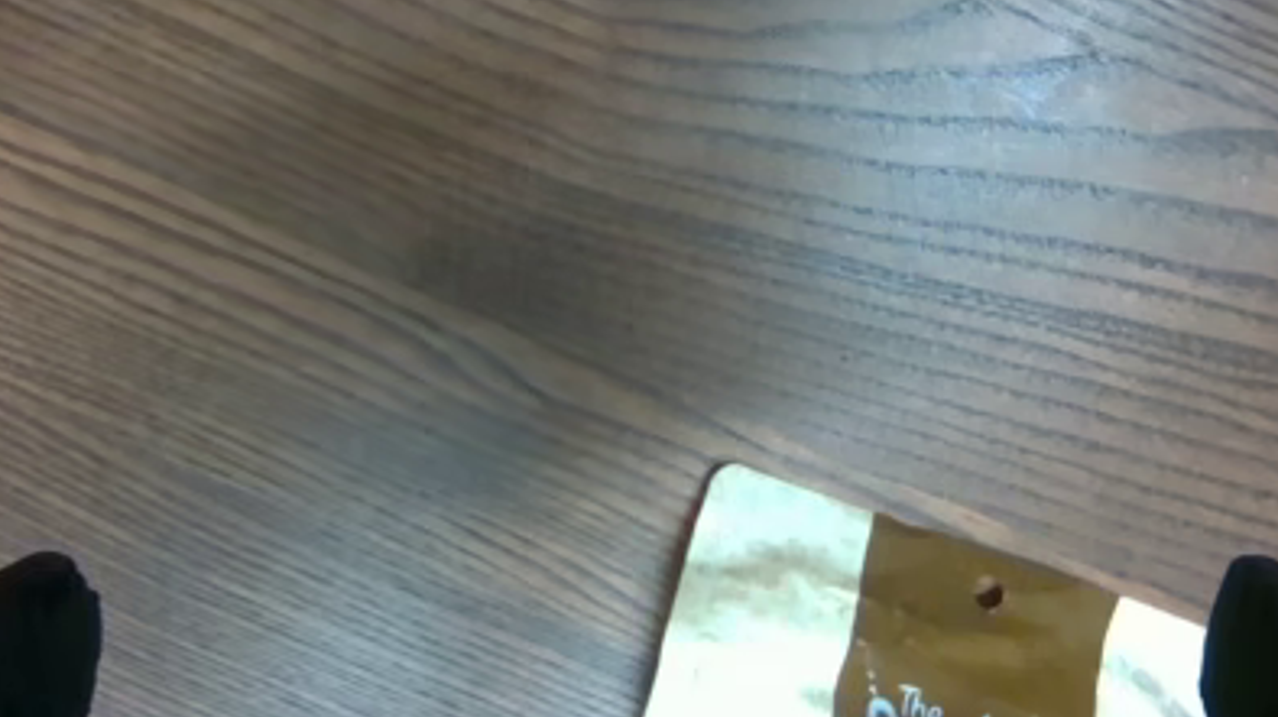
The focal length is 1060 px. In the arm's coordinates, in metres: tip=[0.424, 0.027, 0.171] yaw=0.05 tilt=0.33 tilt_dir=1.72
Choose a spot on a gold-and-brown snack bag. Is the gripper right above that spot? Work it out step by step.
Gold-and-brown snack bag: at (880, 650)
Spot straight below the gripper: (657, 291)
Error right in the picture: about 0.058 m
Error up in the picture: about -0.088 m
Picture right, in the arm's axes = (cos(yaw), sin(yaw)) = (cos(0.05), sin(0.05)) = (0.999, 0.050)
Picture up, in the arm's axes = (-sin(yaw), cos(yaw)) = (-0.050, 0.999)
Move = error right * picture right + error up * picture up = 0.058 * (0.999, 0.050) + (-0.088) * (-0.050, 0.999) = (0.062, -0.085) m
Target = tip + move = (0.424, 0.027) + (0.062, -0.085) = (0.486, -0.058) m
Distance to move = sqrt(0.062^2 + (-0.085)^2) = 0.105 m
Lined up (within 0.02 m)? 0.105 >= 0.02, so no
